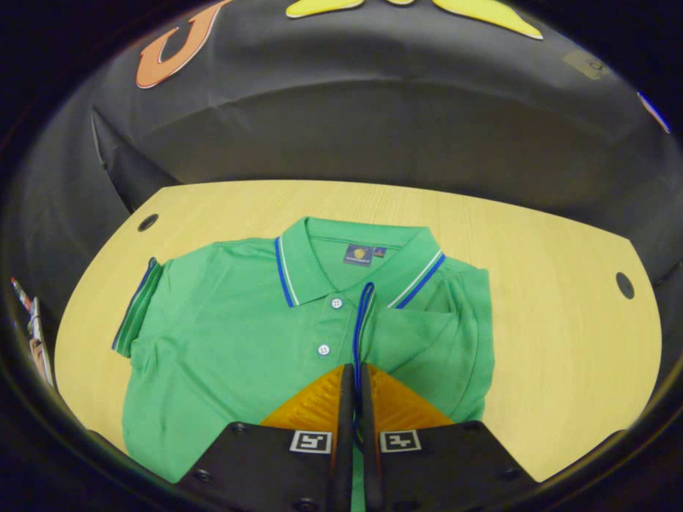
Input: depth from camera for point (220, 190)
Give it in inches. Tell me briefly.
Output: 15.7 inches or so.
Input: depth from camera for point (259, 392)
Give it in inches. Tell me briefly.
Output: 6.1 inches or so.
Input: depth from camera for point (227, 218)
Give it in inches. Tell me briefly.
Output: 12.8 inches or so.
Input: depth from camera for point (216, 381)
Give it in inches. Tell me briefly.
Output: 6.3 inches or so.
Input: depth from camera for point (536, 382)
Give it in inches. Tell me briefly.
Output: 4.7 inches or so.
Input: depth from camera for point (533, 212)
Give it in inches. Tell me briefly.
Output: 11.1 inches or so.
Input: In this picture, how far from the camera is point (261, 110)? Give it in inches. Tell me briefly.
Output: It's about 11.0 inches away.
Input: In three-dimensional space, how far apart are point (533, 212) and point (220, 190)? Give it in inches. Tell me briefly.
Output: Roughly 21.8 inches in a straight line.
